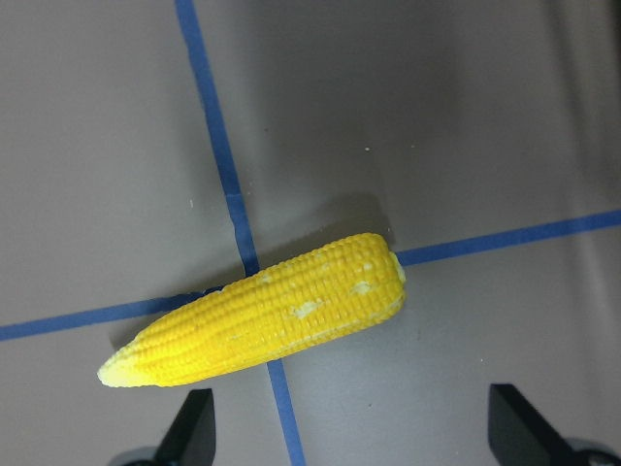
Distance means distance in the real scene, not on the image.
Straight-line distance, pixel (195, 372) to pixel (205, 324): 2.9cm.
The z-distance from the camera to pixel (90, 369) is 29.4cm.
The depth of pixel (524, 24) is 24.3cm.
